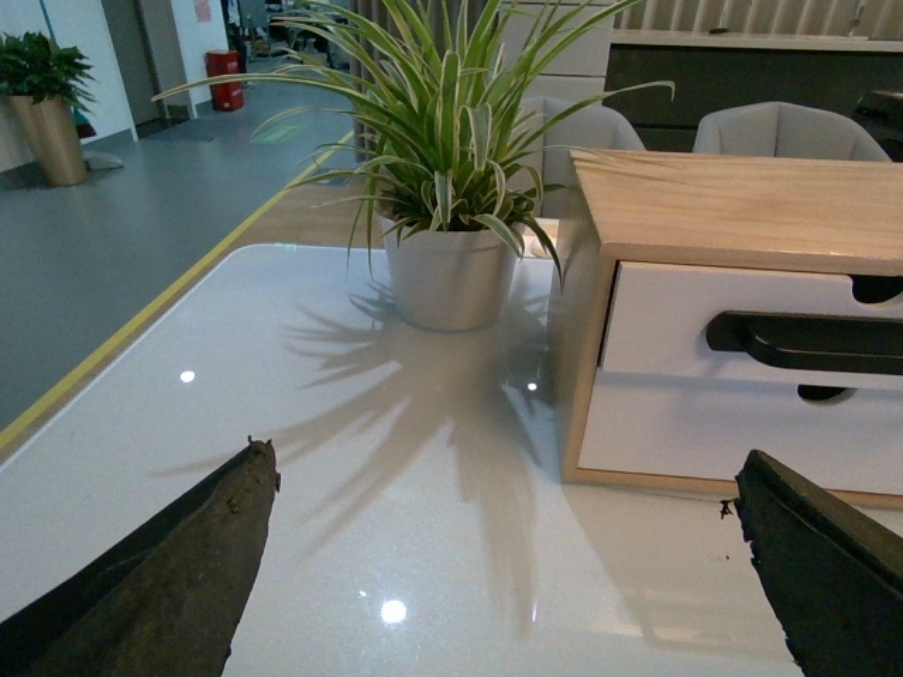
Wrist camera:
[request] Report the distance the drawer at [663, 303] lies ahead of the fingertips along the gripper's heading.
[reply] Depth-wise, along the approach, the drawer at [663, 303] lies in front of the fingers by 23.6 cm.
[request] What lateral correction lines the TCP up with the drawer at [663, 303]?
[reply] I need to move sideways to line up with the drawer at [663, 303], and the move is 12.3 cm to the right.
